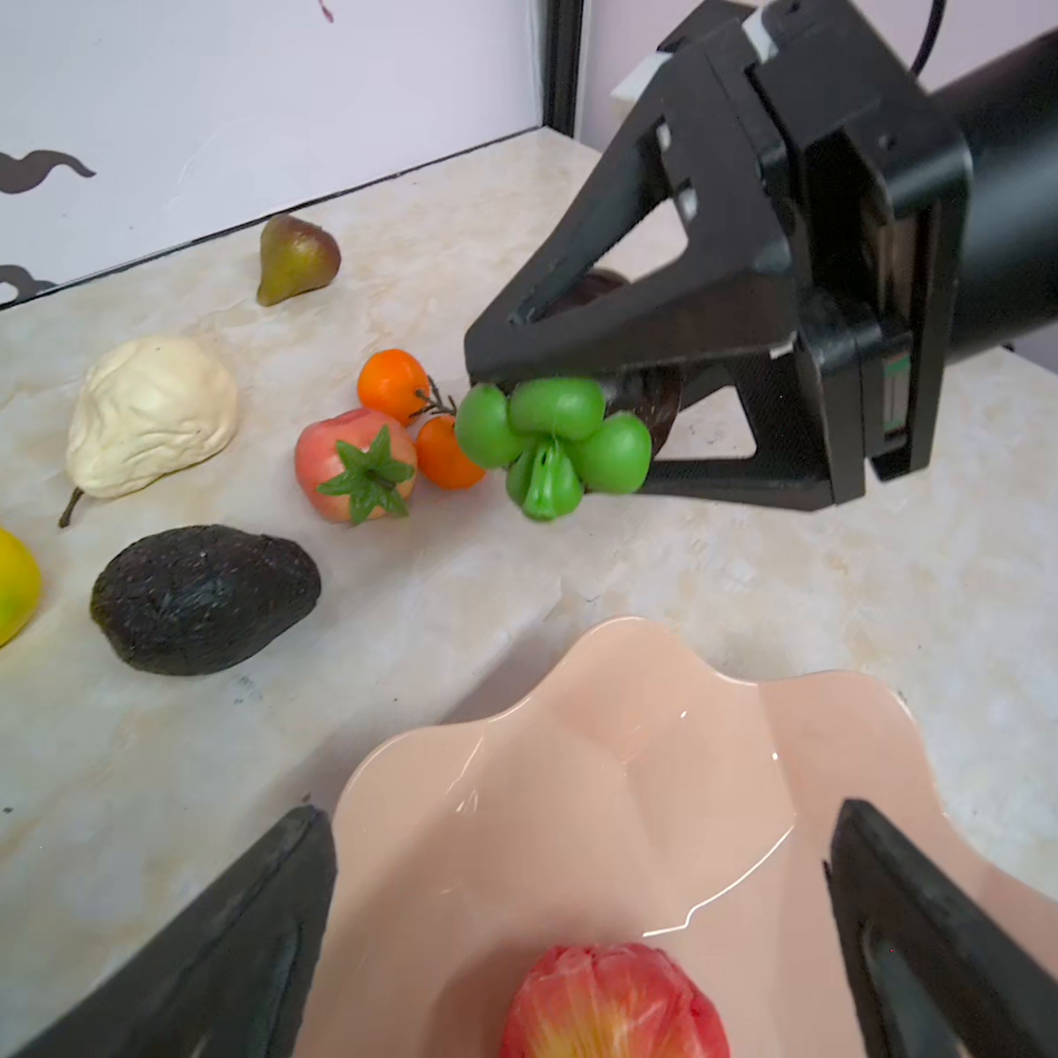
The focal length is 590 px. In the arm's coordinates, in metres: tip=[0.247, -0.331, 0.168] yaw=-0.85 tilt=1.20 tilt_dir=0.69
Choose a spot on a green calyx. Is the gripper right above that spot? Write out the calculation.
Green calyx: pixel (552, 439)
Spot straight below the gripper: (543, 947)
Offset right in the image ≈ -0.005 m
Offset up in the image ≈ 0.084 m
Image right, in the arm's axes = (cos(yaw), sin(yaw)) = (cos(-0.85), sin(-0.85)) = (0.660, -0.751)
Image up, in the arm's axes = (-sin(yaw), cos(yaw)) = (0.751, 0.660)
Move = offset right × image right + offset up × image up = -0.005 × (0.660, -0.751) + 0.084 × (0.751, 0.660) = (0.060, 0.059) m
New position = tip + move = (0.247, -0.331) + (0.060, 0.059) = (0.307, -0.272) m
Length of the move = √(0.060² + 0.059²) = 0.084 m
Lined up (within 0.02 m)? 0.084 ≥ 0.02, so no
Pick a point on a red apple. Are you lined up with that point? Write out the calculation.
Red apple: pixel (611, 1003)
Spot straight below the gripper: (543, 947)
Offset right in the image ≈ 0.016 m
Offset up in the image ≈ -0.013 m
Image right, in the arm's axes = (cos(yaw), sin(yaw)) = (cos(-0.85), sin(-0.85)) = (0.660, -0.751)
Image up, in the arm's axes = (-sin(yaw), cos(yaw)) = (0.751, 0.660)
Move = offset right × image right + offset up × image up = 0.016 × (0.660, -0.751) + (-0.013) × (0.751, 0.660) = (0.001, -0.021) m
New position = tip + move = (0.247, -0.331) + (0.001, -0.021) = (0.248, -0.352) m
Length of the move = √(0.001² + (-0.021)²) = 0.021 m
Lined up (within 0.02 m)? 0.021 ≥ 0.02, so no
